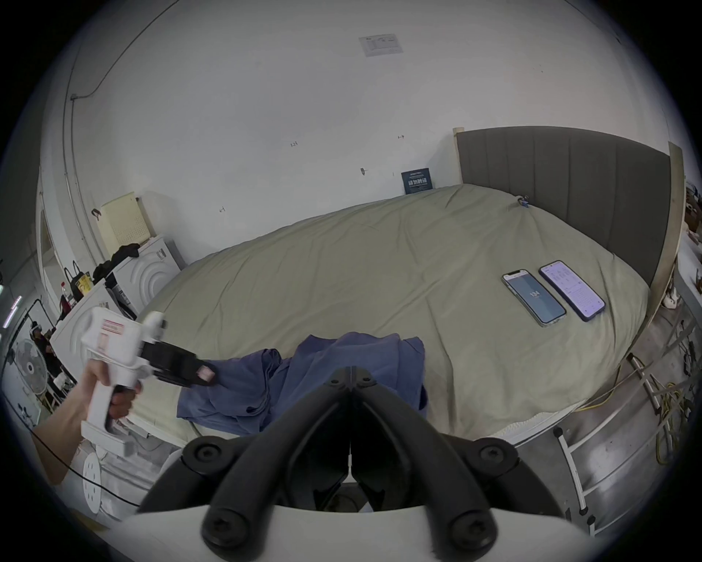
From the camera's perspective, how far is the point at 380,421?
0.208 ft

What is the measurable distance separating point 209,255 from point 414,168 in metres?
1.48

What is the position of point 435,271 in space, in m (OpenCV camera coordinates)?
(0.182, -0.022, 0.426)

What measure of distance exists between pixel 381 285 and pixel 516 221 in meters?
0.46

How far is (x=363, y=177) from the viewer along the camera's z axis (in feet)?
3.71

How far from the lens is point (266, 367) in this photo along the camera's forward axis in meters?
0.30

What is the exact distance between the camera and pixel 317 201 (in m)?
1.21

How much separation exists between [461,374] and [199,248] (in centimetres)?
180.5

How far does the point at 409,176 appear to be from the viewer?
1.12 m

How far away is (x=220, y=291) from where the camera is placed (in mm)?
661

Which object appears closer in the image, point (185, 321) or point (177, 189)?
point (185, 321)

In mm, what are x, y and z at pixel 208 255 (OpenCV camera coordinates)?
(-1018, -186, 1254)

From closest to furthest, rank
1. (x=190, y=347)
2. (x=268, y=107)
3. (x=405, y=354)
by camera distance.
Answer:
(x=405, y=354) → (x=190, y=347) → (x=268, y=107)

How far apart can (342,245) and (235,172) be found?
1006 mm

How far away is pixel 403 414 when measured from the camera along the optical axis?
6.5 cm

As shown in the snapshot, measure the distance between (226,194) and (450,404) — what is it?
5.028 feet

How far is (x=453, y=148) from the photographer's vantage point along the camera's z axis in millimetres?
1003

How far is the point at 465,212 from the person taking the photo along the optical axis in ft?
2.00

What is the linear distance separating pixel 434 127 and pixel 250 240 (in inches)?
51.32

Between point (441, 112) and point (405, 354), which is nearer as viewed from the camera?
point (405, 354)

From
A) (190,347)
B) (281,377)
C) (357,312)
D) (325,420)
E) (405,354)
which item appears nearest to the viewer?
(325,420)

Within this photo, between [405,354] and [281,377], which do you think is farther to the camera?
[281,377]

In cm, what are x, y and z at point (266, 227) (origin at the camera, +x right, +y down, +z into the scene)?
(-56.8, -35.9, 129.1)
